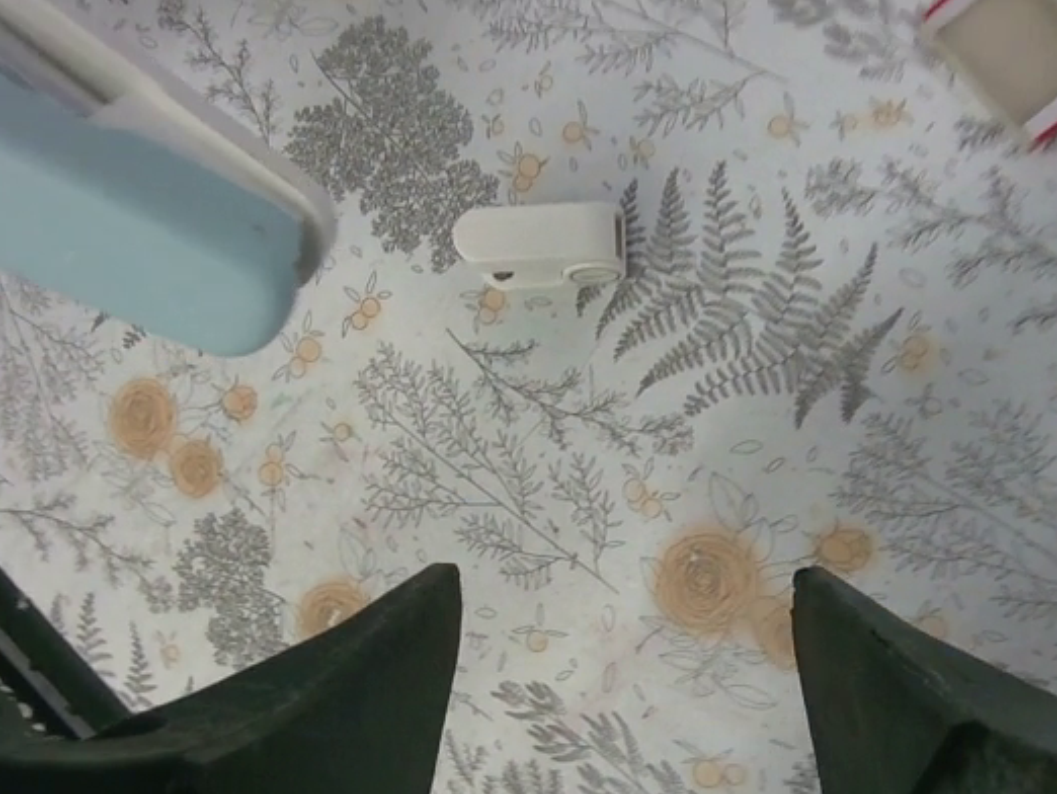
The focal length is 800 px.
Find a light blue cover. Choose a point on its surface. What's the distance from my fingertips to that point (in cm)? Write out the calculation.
Where the fingertips would meet: pixel (625, 586), depth ≈ 14.9 cm
Light blue cover: pixel (102, 215), depth ≈ 13.2 cm
Ahead = object depth − fingertip depth = 13.2 − 14.9 = -1.7 cm
Right of the fingertips ≈ -8.8 cm
Down from the fingertips ≈ -6.4 cm
Distance = √(ahead² + right² + down²) = √((-1.7)² + (-8.8)² + (-6.4)²) = 11.0 cm
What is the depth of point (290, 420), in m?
0.37
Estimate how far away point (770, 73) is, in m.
0.32
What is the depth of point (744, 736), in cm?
31.9
